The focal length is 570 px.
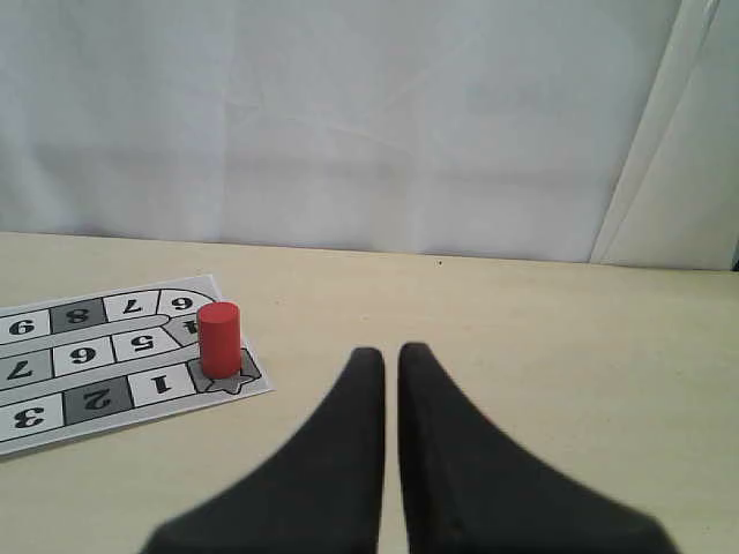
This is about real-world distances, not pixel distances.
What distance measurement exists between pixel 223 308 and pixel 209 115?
0.933 feet

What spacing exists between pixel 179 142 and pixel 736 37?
0.621 m

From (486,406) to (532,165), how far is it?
34.0 centimetres

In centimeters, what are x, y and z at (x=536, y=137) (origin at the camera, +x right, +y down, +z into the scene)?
(19.8, -13.8, 67.4)

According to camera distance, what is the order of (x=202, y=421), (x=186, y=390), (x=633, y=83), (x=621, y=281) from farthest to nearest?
(x=621, y=281) > (x=633, y=83) > (x=186, y=390) > (x=202, y=421)

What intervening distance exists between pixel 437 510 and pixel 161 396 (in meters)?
0.435

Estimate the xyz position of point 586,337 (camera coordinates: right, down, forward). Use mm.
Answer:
(217, 83, 571)

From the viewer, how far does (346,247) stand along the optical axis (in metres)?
0.735

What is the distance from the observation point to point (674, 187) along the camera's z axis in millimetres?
686

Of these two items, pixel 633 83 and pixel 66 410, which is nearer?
pixel 66 410

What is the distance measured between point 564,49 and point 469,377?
381 mm

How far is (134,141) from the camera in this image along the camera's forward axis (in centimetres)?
67.2

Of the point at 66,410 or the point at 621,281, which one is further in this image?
the point at 621,281

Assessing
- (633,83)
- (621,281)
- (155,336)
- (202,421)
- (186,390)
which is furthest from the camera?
(621,281)

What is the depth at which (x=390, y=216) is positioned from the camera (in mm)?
717

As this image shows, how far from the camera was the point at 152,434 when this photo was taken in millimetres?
413

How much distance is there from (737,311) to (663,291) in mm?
76

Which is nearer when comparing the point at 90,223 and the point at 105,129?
the point at 105,129

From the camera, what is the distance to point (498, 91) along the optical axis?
0.651 metres

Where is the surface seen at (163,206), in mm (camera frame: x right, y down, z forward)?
(-254, -60, 708)

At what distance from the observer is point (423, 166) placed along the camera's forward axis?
0.689m

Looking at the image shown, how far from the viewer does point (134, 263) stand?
0.656 meters

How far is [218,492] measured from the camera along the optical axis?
0.369 metres
